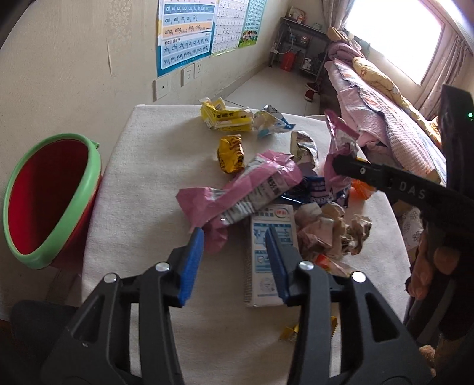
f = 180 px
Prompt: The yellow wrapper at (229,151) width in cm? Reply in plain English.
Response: Around 3.6 cm, I'd say.

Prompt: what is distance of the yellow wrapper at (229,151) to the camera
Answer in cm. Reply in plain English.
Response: I'd estimate 24.7 cm.

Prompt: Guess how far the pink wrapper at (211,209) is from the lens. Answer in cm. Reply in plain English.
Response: Roughly 17.0 cm.

